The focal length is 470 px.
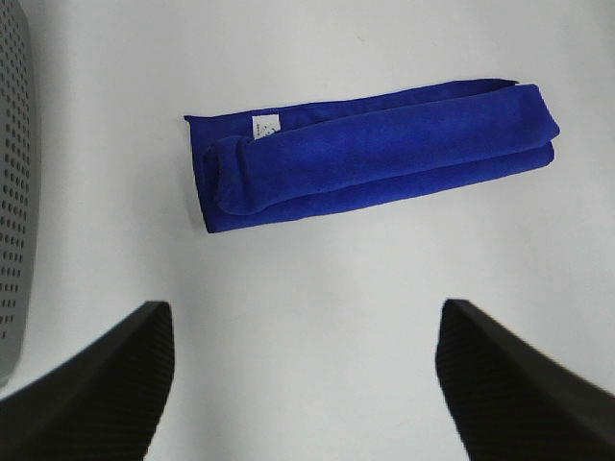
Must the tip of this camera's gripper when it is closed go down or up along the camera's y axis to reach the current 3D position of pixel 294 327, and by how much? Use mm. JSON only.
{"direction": "down", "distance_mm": 69}

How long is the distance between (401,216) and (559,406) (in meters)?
0.376

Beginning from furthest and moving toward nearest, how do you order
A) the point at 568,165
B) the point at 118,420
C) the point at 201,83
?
the point at 568,165
the point at 201,83
the point at 118,420

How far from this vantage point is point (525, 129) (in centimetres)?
45.9

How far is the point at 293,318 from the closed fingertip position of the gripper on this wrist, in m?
0.292

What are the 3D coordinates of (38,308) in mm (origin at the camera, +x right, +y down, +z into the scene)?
(-203, 76, 365)

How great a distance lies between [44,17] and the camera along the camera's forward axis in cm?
40.7

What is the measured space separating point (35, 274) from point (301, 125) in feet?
0.819

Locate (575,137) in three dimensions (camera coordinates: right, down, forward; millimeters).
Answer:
(285, -76, 506)

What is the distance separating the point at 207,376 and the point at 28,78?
27.0cm

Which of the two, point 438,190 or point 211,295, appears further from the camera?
point 438,190

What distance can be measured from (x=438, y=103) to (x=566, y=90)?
0.566ft

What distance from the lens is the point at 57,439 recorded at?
66 mm

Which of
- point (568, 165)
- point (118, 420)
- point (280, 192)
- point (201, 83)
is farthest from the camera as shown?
point (568, 165)

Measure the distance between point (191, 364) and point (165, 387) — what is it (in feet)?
0.940

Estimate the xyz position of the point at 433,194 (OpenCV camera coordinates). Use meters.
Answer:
(0.123, -0.015, 0.457)

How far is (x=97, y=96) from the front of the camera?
404mm

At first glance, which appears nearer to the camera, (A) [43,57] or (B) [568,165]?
(A) [43,57]

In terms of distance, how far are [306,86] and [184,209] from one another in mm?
162

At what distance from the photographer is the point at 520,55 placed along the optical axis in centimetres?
51.0

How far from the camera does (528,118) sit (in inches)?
18.17

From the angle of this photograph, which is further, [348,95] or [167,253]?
[348,95]

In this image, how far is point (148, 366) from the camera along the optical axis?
10.2 centimetres

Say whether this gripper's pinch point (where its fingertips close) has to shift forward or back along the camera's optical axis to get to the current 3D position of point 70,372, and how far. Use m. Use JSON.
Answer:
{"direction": "back", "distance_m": 0.038}

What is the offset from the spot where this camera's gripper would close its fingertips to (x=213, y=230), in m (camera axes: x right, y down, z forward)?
(-0.075, -0.015, 0.267)

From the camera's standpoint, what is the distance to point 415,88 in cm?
47.2

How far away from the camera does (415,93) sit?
0.470 metres
